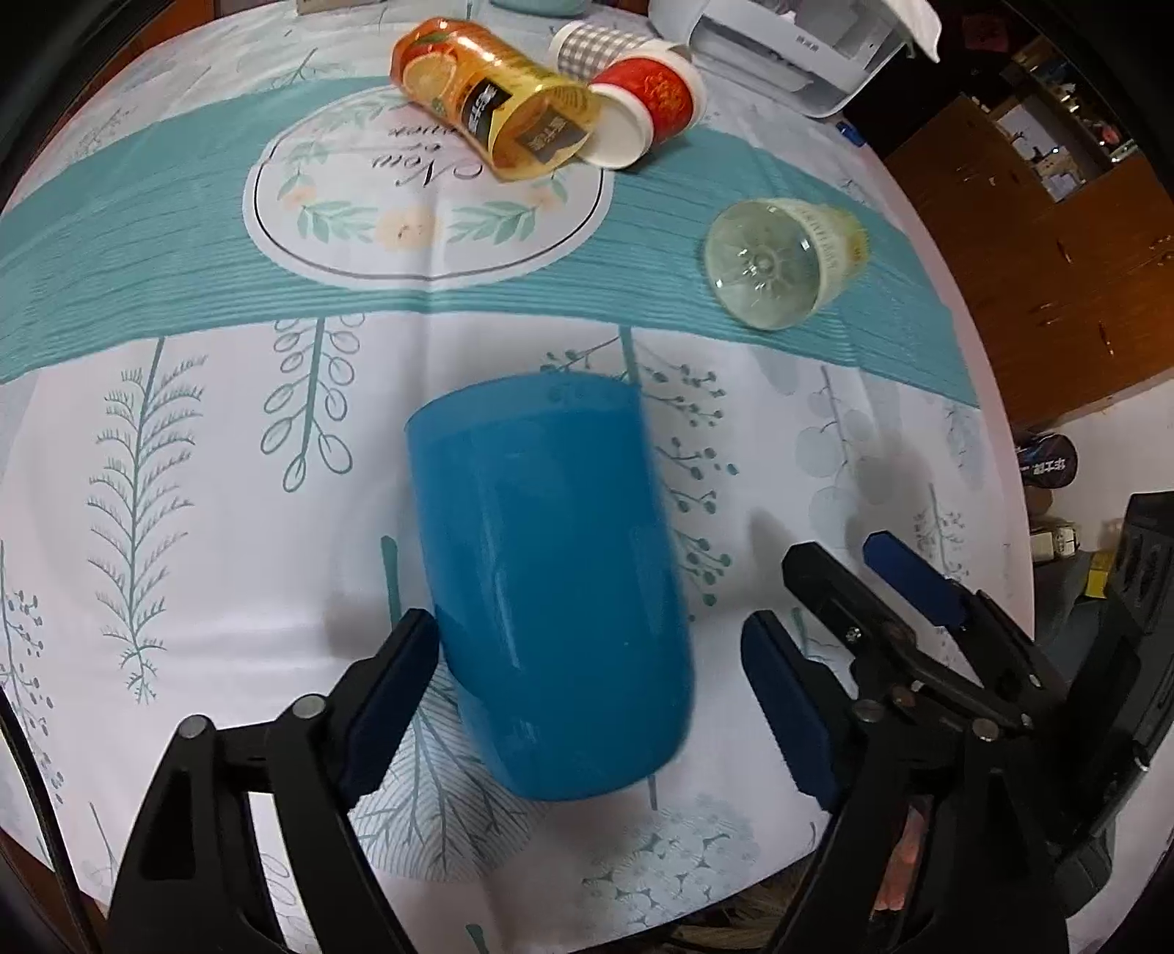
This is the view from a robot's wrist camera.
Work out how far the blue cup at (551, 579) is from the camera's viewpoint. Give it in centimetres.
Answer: 9.5 cm
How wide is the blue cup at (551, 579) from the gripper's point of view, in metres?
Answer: 0.062 m
